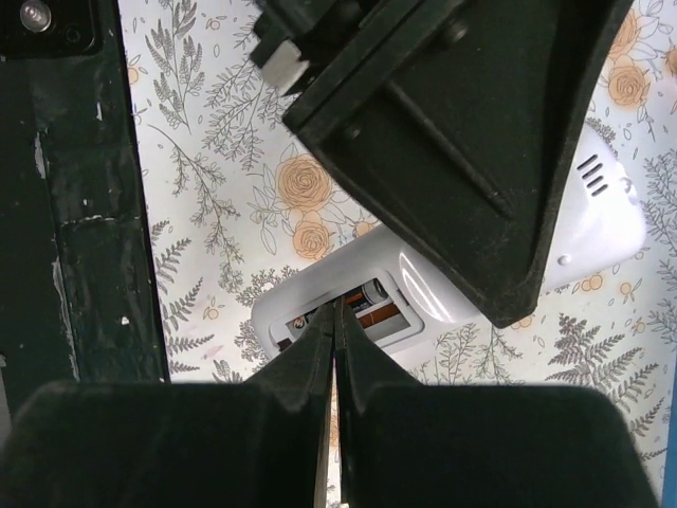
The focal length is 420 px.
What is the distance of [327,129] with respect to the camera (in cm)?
8.9

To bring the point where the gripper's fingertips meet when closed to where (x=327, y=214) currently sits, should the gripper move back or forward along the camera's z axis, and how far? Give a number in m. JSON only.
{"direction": "forward", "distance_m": 0.147}

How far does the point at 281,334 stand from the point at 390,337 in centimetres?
4.3

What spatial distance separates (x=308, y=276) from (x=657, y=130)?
29.5 cm

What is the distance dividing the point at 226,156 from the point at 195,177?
0.088ft

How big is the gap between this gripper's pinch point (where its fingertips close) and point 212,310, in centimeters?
18.0

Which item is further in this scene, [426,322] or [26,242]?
[26,242]

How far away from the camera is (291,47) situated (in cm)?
8.0

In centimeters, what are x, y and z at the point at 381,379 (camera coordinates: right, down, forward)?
(0.8, 2.4, 8.1)

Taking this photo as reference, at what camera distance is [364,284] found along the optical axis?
139 millimetres

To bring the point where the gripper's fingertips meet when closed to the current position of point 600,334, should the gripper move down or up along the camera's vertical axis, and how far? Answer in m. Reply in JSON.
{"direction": "down", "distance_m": 0.039}

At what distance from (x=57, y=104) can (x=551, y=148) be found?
0.319 m

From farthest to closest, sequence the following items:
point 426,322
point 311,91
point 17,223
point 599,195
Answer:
point 17,223 > point 426,322 > point 599,195 > point 311,91

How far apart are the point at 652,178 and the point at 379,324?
278 millimetres

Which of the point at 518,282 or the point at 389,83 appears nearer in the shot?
the point at 389,83

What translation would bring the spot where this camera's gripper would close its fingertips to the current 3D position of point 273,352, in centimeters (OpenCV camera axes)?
(-2.4, 1.8, 1.4)

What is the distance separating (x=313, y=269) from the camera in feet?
0.508

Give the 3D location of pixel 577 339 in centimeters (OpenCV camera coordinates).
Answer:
(18.1, 6.1, 31.4)

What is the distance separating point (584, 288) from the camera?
0.309 metres

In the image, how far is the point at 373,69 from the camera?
0.082 meters

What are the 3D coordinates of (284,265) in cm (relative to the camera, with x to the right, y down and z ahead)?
(-4.0, 0.5, 30.1)

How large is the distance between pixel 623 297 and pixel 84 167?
15.99 inches

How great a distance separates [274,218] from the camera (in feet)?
0.971

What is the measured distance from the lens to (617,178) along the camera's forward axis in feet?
0.351

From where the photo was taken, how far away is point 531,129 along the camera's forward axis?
0.094 m

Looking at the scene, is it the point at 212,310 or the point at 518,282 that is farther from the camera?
the point at 212,310

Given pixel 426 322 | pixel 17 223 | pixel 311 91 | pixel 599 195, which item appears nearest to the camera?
pixel 311 91
